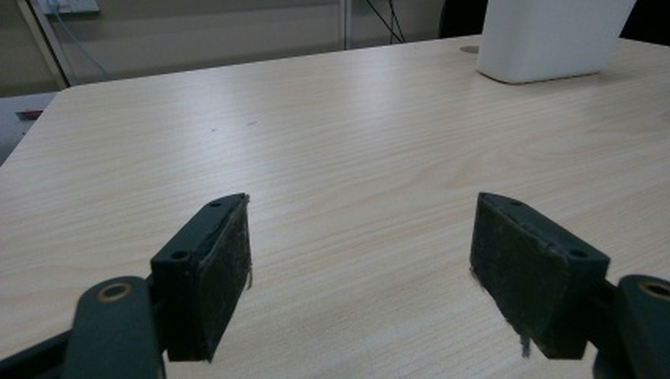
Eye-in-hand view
In this image, pixel x=7, y=122 is behind pixel x=487, y=52 by roughly 1227 mm.
In this photo, of pixel x=634, y=75 and pixel x=455, y=43, the more distant one is pixel x=455, y=43.
The distance between the camera and pixel x=368, y=109 comes out to 343 mm.
